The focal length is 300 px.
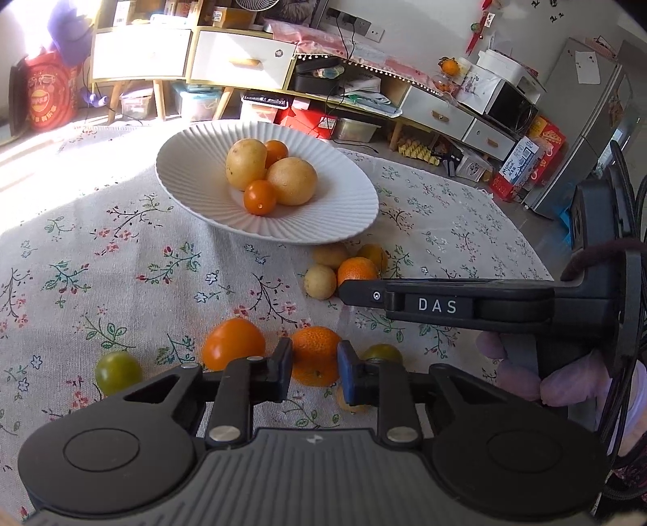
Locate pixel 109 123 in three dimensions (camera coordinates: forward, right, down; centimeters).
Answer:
(84.8, -78.7, -59.0)

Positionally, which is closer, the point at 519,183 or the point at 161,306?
the point at 161,306

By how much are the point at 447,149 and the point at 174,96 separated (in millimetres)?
1419

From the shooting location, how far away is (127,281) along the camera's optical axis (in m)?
0.174

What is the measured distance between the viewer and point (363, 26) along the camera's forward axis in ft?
3.328

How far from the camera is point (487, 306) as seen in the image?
112 millimetres

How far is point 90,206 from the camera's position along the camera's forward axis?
0.663 ft

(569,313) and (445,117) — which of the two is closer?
(569,313)

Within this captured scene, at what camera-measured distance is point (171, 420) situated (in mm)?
61

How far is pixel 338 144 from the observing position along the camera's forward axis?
122.4cm

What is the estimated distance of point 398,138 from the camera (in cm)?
134.6

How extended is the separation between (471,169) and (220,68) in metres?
1.418

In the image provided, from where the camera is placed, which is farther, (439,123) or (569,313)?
(439,123)

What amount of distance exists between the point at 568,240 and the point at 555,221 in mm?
205

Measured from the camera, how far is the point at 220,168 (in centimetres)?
27.2

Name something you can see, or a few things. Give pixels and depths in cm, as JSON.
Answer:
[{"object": "flowered tablecloth", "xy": [121, 251], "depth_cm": 18.8}, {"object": "green tomato", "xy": [117, 371], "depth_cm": 12.2}, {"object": "orange tomato", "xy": [233, 343], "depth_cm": 15.1}, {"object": "plate", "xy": [328, 227], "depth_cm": 24.0}]

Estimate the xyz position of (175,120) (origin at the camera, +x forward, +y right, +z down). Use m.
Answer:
(0.978, -0.543, -0.614)

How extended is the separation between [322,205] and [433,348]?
161 mm
